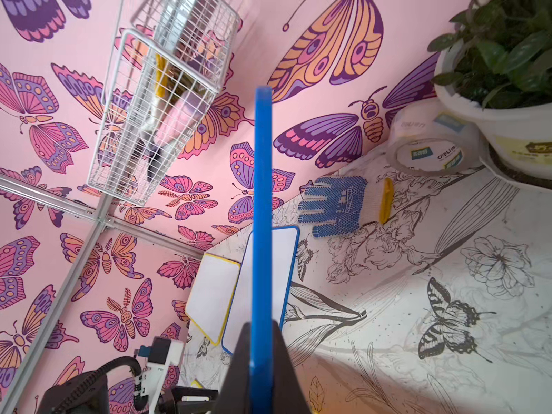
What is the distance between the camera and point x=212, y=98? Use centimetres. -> 22.0
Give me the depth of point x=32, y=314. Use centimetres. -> 59.5
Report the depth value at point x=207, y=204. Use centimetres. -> 70.3
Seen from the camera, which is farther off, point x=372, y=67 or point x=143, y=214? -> point x=143, y=214
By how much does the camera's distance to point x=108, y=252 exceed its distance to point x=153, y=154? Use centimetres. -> 45.2
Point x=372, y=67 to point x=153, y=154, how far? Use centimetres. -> 35.4
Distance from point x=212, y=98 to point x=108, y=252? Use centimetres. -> 79.6
